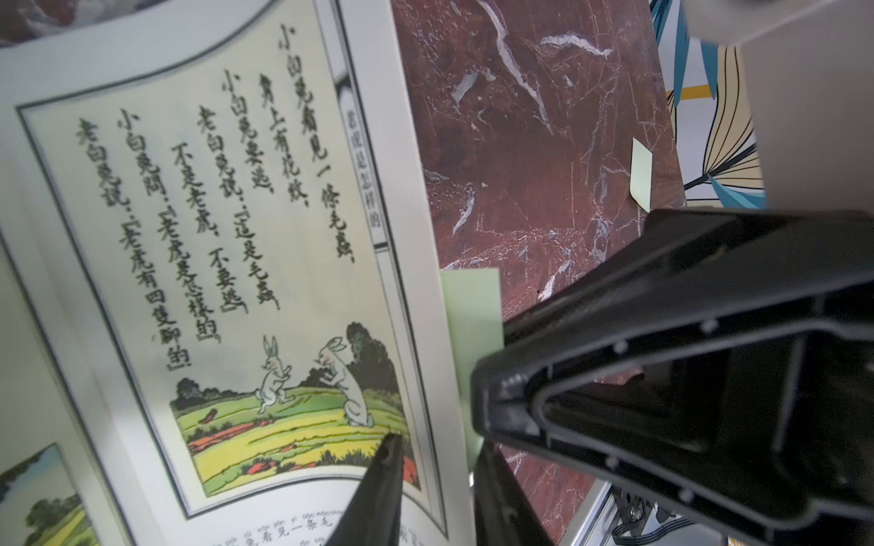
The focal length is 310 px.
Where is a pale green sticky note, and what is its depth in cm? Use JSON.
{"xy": [642, 156], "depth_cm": 37.4}
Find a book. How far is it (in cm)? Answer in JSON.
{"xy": [226, 331], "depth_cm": 10.7}
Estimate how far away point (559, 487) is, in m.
0.277
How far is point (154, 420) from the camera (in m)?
0.112
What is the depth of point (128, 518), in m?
0.111
